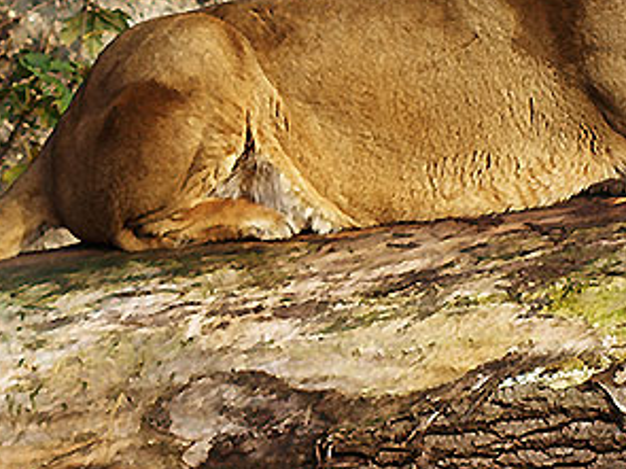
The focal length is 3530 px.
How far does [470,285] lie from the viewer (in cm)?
769

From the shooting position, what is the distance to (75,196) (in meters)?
9.03

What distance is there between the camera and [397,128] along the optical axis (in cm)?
905

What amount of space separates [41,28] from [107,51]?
23.5 feet

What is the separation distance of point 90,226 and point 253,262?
87cm

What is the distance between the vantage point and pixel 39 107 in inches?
572

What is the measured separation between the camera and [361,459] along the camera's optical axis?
24.0ft

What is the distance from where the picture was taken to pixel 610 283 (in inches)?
297

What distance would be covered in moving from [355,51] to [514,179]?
555 mm

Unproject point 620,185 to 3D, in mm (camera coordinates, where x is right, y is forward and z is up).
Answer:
(766, 8861, 122)

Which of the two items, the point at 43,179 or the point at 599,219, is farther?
the point at 43,179

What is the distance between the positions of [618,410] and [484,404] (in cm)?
29

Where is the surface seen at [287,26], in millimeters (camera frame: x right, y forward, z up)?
(-67, 9278, 546)

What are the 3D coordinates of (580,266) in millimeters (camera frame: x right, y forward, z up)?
(575, 7656, -68)

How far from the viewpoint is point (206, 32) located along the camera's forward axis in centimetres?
901

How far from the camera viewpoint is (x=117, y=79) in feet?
29.4

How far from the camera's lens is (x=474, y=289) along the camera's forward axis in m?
7.66

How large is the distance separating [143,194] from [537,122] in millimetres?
1072

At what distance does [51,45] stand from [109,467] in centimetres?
922
